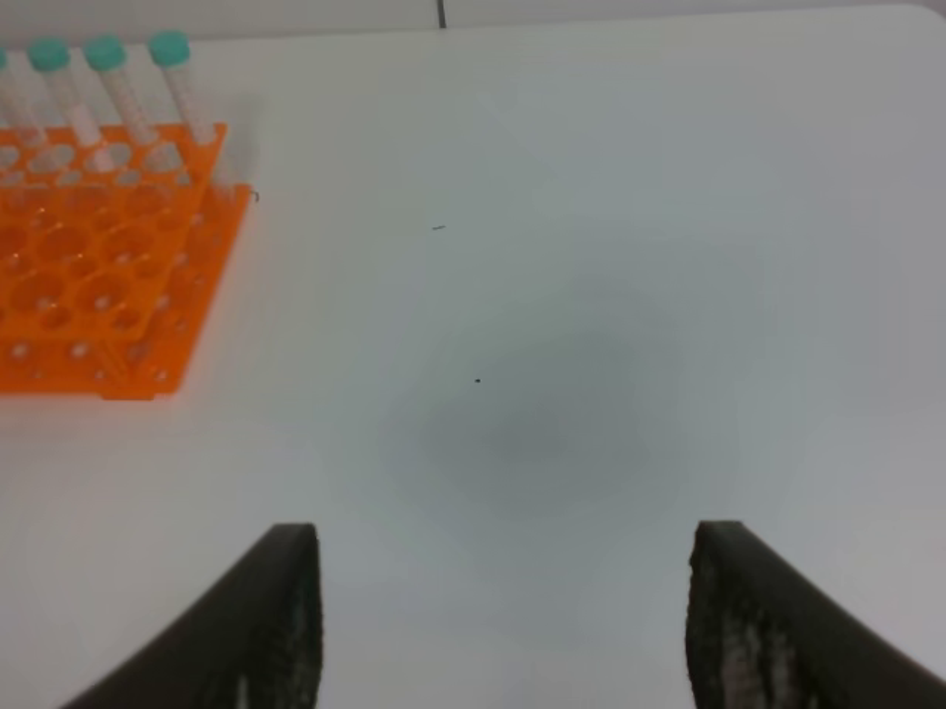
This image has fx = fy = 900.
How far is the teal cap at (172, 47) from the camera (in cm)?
47.2
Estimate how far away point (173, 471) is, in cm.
44.8
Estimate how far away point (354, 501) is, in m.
0.430
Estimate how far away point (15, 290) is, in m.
0.464
